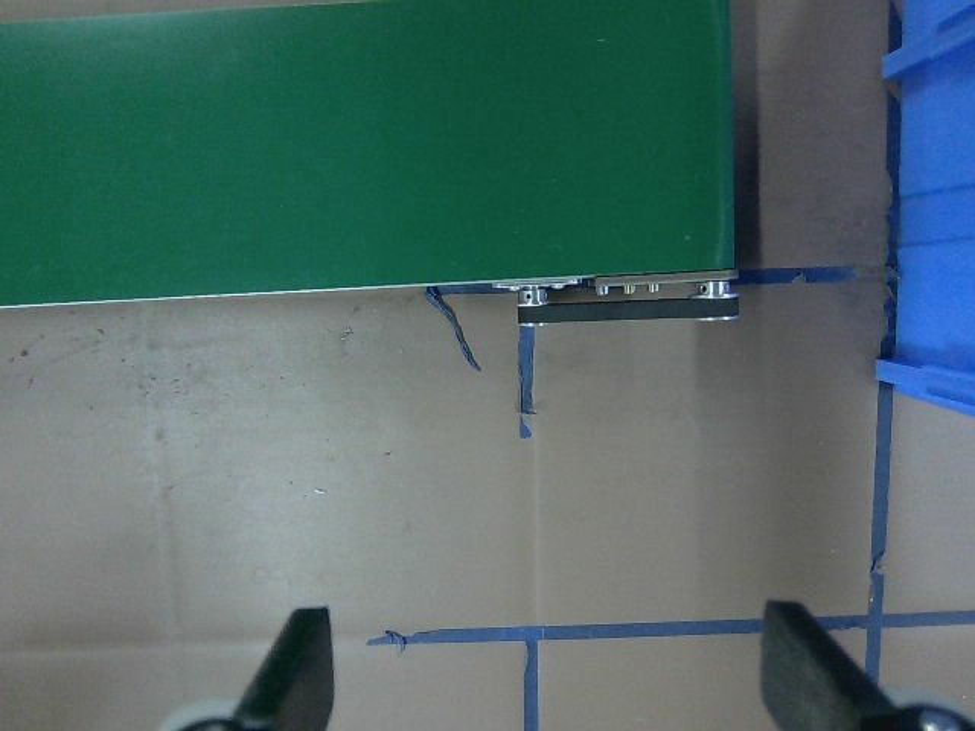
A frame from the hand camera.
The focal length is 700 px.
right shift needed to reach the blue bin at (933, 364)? Yes.
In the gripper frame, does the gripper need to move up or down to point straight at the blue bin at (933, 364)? Up.
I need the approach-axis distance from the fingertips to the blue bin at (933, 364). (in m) 0.254 m.
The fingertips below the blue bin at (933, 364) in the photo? Yes.
